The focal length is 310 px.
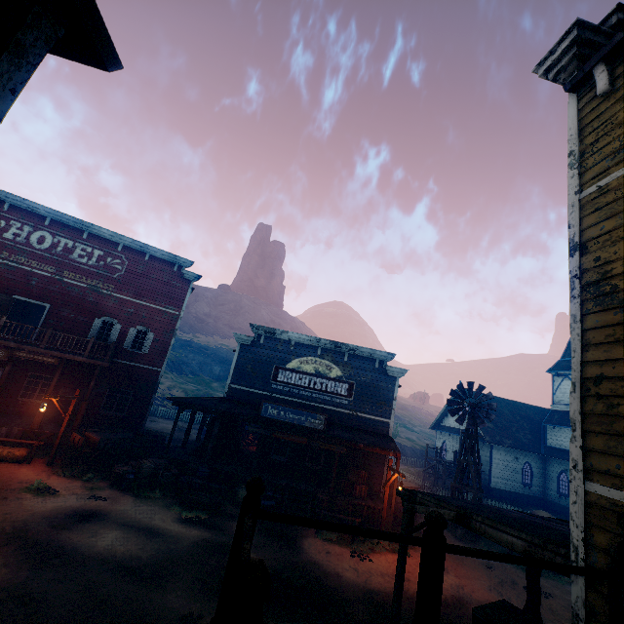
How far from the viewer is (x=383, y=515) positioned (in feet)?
46.8

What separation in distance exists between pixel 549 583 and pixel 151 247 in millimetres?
27854

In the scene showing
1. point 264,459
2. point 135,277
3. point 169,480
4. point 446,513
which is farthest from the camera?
point 135,277

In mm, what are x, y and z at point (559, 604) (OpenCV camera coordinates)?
(9259, 10939, 11688)

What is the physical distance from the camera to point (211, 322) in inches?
3049

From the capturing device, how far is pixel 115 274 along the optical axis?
20.5m

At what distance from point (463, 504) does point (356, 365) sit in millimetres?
12478

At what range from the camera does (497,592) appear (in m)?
11.5

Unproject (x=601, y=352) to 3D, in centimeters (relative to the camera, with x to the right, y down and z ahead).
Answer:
(357, 50, 386)

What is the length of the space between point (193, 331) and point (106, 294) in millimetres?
51773

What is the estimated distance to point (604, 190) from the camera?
433 cm

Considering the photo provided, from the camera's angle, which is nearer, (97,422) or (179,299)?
(97,422)

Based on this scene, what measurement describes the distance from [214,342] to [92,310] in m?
47.8

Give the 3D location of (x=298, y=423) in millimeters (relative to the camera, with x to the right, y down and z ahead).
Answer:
(-686, 5814, 16250)

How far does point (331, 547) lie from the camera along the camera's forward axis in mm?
12148

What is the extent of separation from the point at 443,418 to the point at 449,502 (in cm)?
3756

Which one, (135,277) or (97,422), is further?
(135,277)

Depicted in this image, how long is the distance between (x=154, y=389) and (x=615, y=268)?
74.7ft

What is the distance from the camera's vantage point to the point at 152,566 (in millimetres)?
8641

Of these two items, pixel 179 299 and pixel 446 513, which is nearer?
pixel 446 513

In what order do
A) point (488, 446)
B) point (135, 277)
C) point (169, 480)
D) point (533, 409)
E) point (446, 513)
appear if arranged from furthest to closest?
point (533, 409), point (488, 446), point (135, 277), point (169, 480), point (446, 513)

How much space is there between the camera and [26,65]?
1.73 m

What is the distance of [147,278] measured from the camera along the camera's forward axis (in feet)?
70.2
